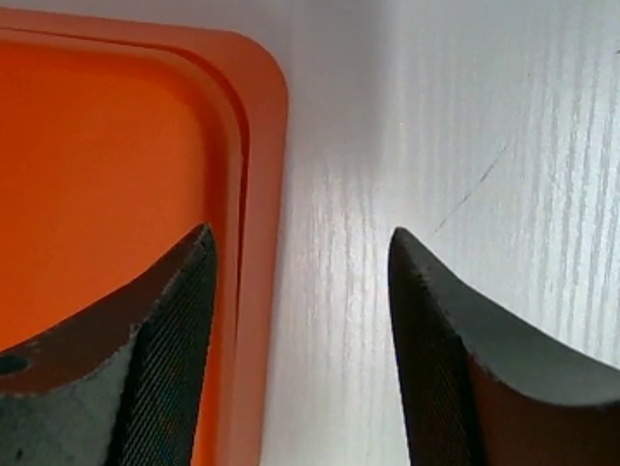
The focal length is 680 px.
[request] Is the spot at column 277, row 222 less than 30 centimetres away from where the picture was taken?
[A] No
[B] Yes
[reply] [B] Yes
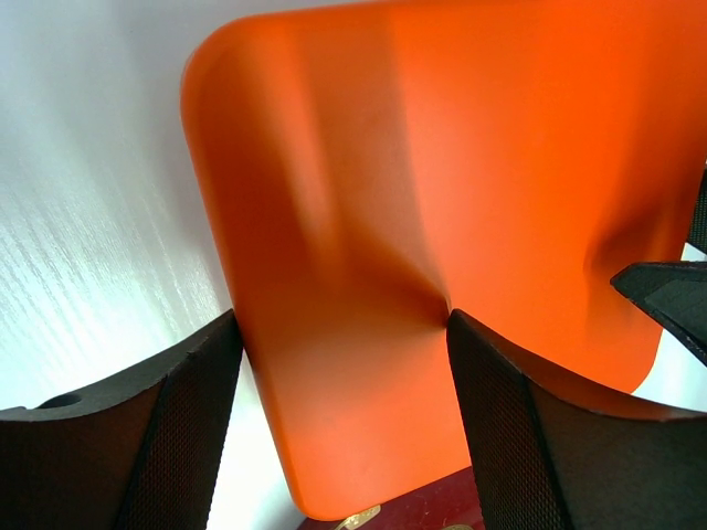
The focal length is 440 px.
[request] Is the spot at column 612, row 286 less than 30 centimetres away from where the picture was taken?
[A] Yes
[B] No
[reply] [A] Yes
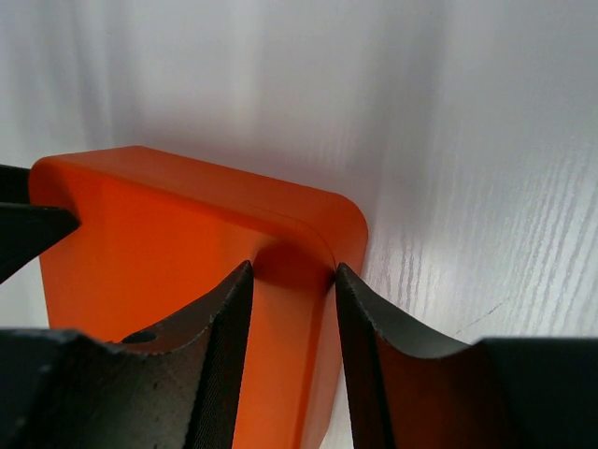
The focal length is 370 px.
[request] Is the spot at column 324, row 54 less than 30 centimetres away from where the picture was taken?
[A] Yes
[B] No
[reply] [A] Yes
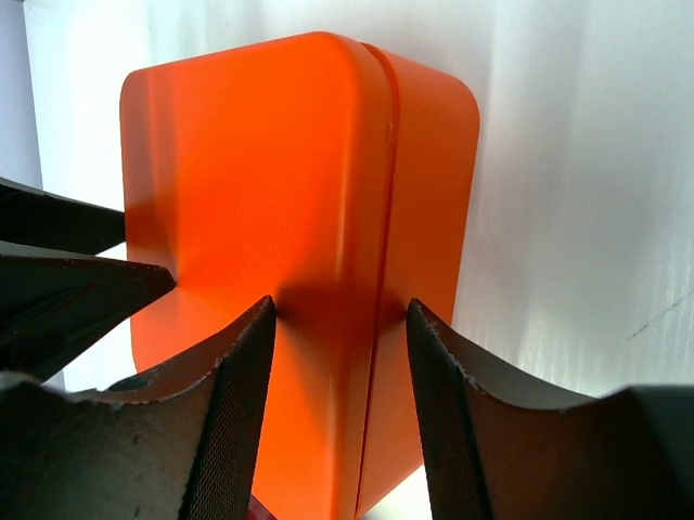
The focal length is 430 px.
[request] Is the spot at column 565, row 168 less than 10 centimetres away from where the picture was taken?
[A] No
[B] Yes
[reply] [A] No
